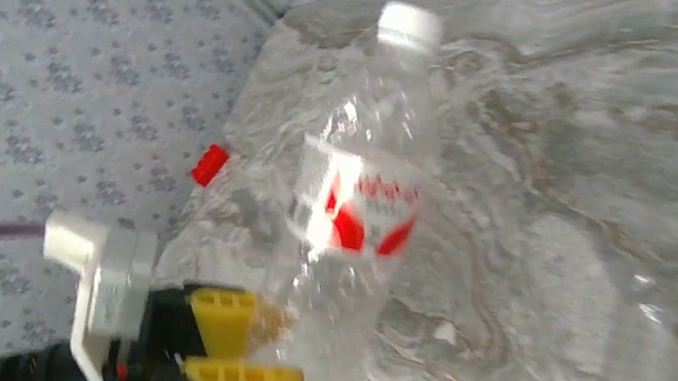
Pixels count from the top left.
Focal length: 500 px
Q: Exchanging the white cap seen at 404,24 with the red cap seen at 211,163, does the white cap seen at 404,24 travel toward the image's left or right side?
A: left
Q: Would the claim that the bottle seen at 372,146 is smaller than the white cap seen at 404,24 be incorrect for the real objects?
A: yes
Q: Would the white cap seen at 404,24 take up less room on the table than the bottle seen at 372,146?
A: yes
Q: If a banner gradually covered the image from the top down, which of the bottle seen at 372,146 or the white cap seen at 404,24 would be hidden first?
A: the white cap
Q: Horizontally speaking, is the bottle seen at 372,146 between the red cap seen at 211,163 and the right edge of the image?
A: yes
